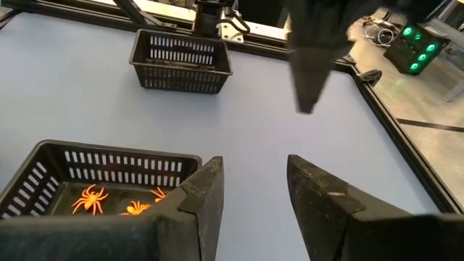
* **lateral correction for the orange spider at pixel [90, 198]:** left
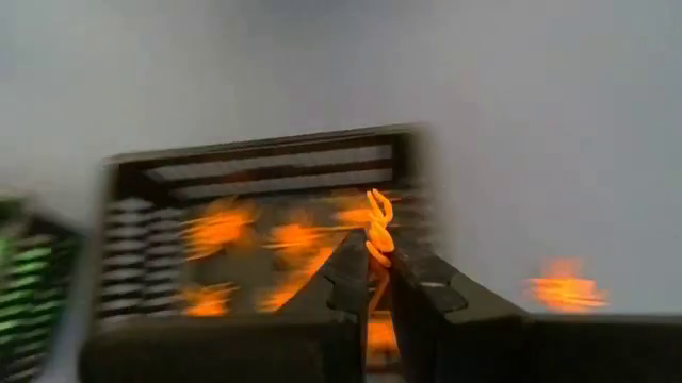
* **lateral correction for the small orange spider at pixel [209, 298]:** left
